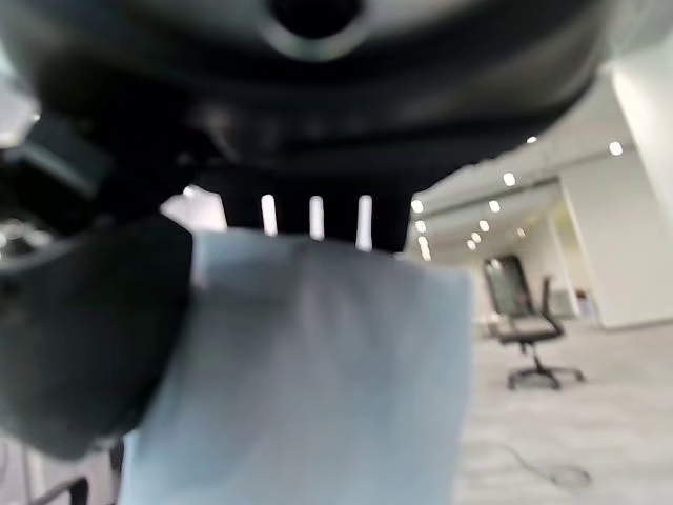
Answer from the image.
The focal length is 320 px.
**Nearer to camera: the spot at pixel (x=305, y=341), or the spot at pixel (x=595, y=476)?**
spot at pixel (x=305, y=341)

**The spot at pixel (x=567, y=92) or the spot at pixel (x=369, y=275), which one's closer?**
spot at pixel (x=567, y=92)

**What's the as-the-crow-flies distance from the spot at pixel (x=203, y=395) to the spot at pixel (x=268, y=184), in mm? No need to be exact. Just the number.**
50

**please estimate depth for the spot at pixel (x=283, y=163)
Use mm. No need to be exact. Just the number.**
67

